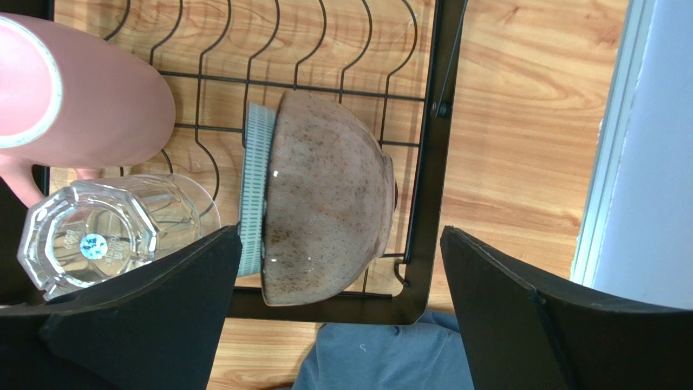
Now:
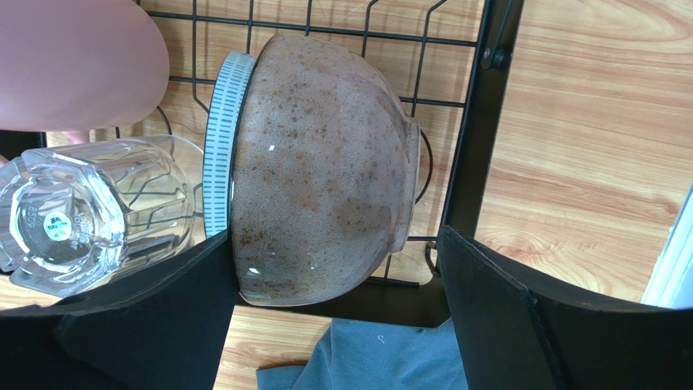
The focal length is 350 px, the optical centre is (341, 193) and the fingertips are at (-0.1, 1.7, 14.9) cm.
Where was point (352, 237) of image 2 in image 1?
[353, 236]
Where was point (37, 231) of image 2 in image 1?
[72, 252]
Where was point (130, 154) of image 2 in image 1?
[149, 186]
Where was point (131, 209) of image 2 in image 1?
[161, 229]
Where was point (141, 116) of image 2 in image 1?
[148, 157]
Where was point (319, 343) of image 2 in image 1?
[304, 362]
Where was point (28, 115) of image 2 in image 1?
[77, 152]
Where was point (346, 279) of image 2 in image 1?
[346, 273]
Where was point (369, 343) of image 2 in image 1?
[352, 354]
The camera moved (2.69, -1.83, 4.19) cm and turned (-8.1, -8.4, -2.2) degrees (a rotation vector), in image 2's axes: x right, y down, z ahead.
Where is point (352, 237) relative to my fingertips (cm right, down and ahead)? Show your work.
Match in image 1: (353, 236)
Lens distortion: small
Without the rotation = (353, 236) rotated by (8.1, 8.4, 2.2) degrees = (404, 188)
Parallax in x = 404 - 352 = 52 px
Pixels from centre = 404 - 341 = 63 px
Depth = (focal length * move right - pixels from centre * move ahead) / parallax = (350 * 2.69 - 63 * 4.19) / 52 = (941.5 - 263.97) / 52 = 677.53 / 52 = 13.0 cm
Right of the camera = (x - centre x) * depth / focal length = (352 - 341) * 13.0 / 350 = 0.4 cm
Down from the camera = (y - centre y) * depth / focal length = (237 - 193) * 13.0 / 350 = 1.6 cm
From the fingertips = (right, down, depth) - fingertips = (0.4, 1.6, 13.0) - (-0.1, 1.7, 14.9) = (0.5, -0.1, -1.9) cm
Between the fingers? maybe
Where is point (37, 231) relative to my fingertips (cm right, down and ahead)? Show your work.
Match in image 1: (72, 252)
Lens distortion: small
Without the rotation = (72, 252) rotated by (8.1, 8.4, 2.2) degrees = (147, 190)
Parallax in x = 147 - 37 = 110 px
Pixels from centre = 147 - 341 = -194 px
Depth = (focal length * move right - pixels from centre * move ahead) / parallax = (350 * 2.69 - (-194) * 4.19) / 110 = (941.5 - (-812.86)) / 110 = 1754.36 / 110 = 15.9 cm
Right of the camera ~ -14.0 cm
Down from the camera ~ 1.8 cm
From the fingertips = (right, down, depth) - fingertips = (-14.0, 1.8, 15.9) - (-0.1, 1.7, 14.9) = (-13.9, 0.1, 1.0) cm
Between the fingers? no
